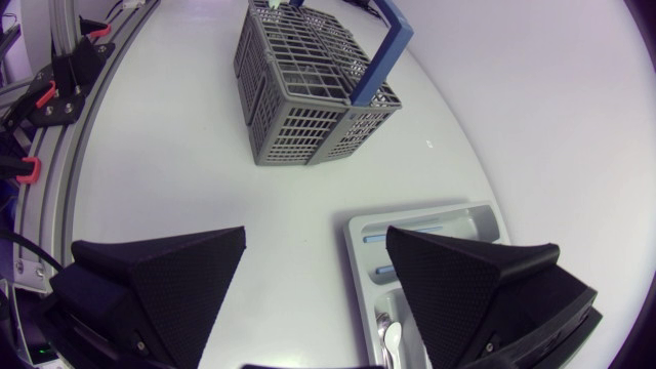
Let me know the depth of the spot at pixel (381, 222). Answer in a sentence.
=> The distance between the lens and the spot at pixel (381, 222) is 268 mm.
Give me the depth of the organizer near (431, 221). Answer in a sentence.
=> The organizer near (431, 221) appears at a camera distance of 334 mm.
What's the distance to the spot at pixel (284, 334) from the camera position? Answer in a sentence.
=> The estimated depth of the spot at pixel (284, 334) from the camera is 190 mm.
